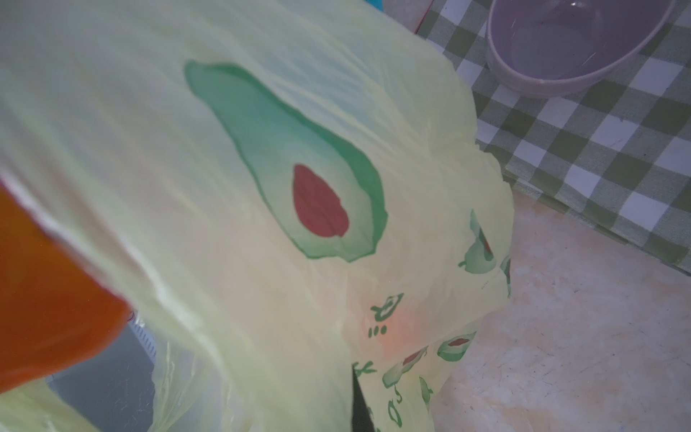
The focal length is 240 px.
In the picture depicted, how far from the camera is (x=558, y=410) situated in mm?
238

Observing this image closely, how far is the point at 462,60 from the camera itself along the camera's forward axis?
26.5cm

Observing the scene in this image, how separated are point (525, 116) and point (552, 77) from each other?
0.111 ft

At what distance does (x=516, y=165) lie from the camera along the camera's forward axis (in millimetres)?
235

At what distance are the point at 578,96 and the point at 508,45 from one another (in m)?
0.081

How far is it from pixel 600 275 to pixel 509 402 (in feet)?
0.489

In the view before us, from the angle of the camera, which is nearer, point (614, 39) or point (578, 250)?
point (614, 39)

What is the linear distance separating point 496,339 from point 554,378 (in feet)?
0.186

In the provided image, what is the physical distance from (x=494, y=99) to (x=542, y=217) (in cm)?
12.4

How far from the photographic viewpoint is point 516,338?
0.255m

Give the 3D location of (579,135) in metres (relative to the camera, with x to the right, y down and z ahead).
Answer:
(0.224, -0.083, 0.227)

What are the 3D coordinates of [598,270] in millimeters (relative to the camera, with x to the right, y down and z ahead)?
(244, 35, 229)

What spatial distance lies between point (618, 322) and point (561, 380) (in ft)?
0.237

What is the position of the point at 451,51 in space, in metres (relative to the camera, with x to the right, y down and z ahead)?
(0.123, -0.185, 0.269)

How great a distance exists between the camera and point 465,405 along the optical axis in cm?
27.0

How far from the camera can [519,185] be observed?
0.780 feet

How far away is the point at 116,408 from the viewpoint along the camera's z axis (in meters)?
0.499

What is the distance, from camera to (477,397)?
266 millimetres

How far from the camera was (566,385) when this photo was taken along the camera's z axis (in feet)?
0.778

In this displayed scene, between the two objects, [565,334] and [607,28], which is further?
[565,334]
